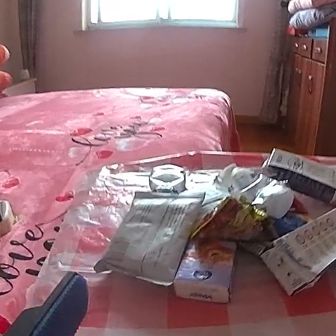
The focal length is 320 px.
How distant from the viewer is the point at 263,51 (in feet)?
8.150

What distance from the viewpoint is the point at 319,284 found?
0.294 meters

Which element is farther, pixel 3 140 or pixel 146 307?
pixel 3 140

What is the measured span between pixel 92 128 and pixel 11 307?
812 millimetres

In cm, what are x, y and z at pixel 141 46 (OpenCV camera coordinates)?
(-25.7, -106.3, 266.1)

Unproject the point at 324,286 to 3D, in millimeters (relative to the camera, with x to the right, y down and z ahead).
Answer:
(163, 126, 290)

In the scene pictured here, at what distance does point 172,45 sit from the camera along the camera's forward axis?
2616 millimetres

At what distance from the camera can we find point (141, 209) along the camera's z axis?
1.251 ft

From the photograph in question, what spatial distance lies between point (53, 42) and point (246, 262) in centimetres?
301.0

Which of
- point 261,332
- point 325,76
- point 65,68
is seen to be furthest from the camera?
point 65,68

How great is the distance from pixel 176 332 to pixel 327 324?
142 millimetres

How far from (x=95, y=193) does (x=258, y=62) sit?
2.397 m

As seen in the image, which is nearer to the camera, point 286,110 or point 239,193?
point 239,193

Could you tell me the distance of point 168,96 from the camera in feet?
5.398

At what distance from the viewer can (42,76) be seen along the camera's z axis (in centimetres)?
288.4

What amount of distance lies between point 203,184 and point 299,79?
181.9 centimetres

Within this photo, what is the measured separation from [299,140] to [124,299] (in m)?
1.955

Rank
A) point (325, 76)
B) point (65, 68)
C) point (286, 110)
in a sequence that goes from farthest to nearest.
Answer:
point (65, 68) > point (286, 110) > point (325, 76)

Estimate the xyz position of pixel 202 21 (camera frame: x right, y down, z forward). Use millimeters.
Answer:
(261, -1262, 2512)

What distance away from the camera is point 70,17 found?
265.5cm

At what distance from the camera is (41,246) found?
0.530 m

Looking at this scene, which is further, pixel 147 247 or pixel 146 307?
pixel 147 247

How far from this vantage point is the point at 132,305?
0.292 m
